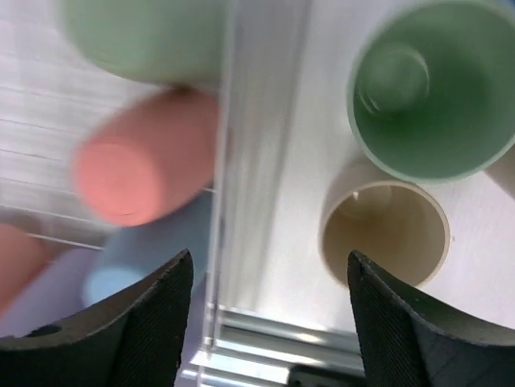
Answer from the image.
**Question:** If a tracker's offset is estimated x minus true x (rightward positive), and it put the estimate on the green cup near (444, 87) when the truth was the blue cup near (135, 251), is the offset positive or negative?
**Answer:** positive

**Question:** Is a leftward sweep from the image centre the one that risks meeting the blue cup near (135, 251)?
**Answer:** yes

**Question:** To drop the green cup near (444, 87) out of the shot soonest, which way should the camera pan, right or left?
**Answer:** left

